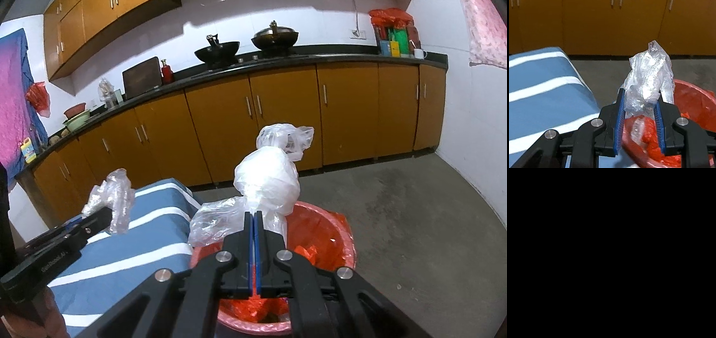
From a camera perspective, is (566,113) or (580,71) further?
(580,71)

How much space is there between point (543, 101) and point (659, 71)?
0.295 m

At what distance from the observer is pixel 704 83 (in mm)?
1156

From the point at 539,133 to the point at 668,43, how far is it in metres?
1.228

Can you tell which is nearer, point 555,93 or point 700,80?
point 555,93

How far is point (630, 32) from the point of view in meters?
1.133

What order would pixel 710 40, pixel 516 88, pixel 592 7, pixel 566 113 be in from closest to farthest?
1. pixel 566 113
2. pixel 516 88
3. pixel 592 7
4. pixel 710 40

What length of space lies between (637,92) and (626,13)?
3.391 ft

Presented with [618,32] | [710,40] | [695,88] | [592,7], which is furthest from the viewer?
[710,40]

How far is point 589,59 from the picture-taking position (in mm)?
1313

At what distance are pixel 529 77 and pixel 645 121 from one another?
1.024 feet

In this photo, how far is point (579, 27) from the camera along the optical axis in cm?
106.2

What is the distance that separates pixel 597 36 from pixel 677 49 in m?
0.727

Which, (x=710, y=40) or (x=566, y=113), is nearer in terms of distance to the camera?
(x=566, y=113)

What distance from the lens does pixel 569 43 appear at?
1.153 metres

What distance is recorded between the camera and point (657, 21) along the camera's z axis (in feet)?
3.548

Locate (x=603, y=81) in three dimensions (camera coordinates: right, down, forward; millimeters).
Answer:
(-67, -14, 1138)

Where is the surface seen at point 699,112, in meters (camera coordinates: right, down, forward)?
(0.251, 0.094, 0.404)

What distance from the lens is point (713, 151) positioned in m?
0.063

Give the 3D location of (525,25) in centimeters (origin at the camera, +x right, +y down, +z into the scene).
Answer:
(-68.4, -39.7, 99.5)

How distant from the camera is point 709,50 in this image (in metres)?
1.327

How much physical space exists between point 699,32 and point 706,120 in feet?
3.606

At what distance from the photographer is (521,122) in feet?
0.935
